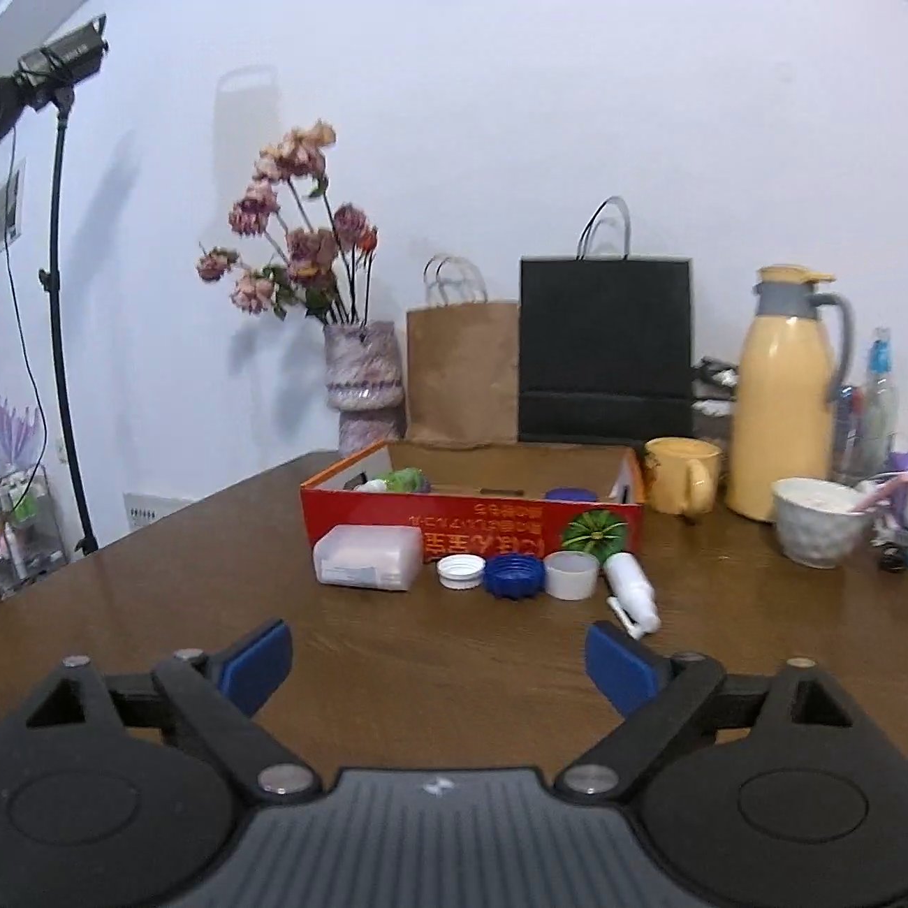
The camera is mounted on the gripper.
**Question:** Next, the distance between the white bowl seen at (817,528) and the red box seen at (483,506). Reply in plain English.
**Answer:** The estimated distance from the red box seen at (483,506) to the white bowl seen at (817,528) is 0.32m.

**Question:** What's the grasp width for the blue lid seen at (510,575)? Reply in plain English.
**Answer:** The width across the blue lid seen at (510,575) works out to 0.05m.

**Question:** Tell me the distance from the camera to the red box seen at (483,506). Reply in plain English.
**Answer:** The distance between the lens and the red box seen at (483,506) is 0.46m.

**Question:** Depth-wise, the yellow mug seen at (682,468) or the blue lid seen at (510,575): which comes first? Reply in plain English.
**Answer:** Looking at the yellow mug seen at (682,468) and the blue lid seen at (510,575), the camera sits closer to the blue lid.

